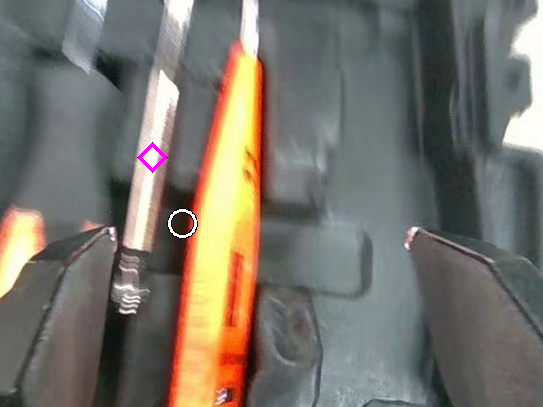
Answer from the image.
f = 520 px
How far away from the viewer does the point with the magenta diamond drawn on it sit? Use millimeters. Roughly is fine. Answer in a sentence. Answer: Measured from the camera, the point with the magenta diamond drawn on it is 122 millimeters away.
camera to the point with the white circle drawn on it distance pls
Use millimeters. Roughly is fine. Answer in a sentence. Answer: The picture puts the point with the white circle drawn on it at a depth of 123 millimeters.
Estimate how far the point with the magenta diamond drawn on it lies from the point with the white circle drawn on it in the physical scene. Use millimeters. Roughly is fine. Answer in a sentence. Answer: Measured point to point, the point with the white circle drawn on it and the point with the magenta diamond drawn on it are 17 millimeters apart.
